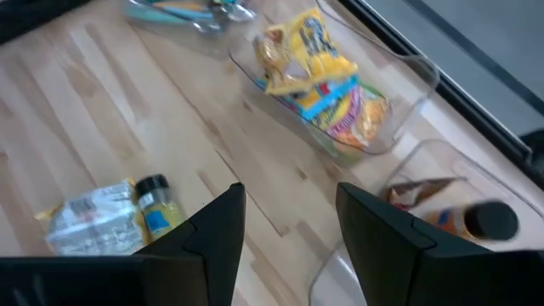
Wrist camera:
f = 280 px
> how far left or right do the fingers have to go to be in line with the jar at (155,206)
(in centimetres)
16.3 to the left
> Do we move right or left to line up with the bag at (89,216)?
left
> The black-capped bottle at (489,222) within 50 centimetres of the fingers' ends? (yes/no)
Yes
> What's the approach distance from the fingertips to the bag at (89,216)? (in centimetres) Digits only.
21.0
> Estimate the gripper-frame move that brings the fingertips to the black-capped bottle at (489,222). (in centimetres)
22.2 to the right, 11.6 down, 15.1 forward
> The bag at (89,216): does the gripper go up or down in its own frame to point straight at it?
down
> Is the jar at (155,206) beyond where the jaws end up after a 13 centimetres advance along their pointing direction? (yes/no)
Yes
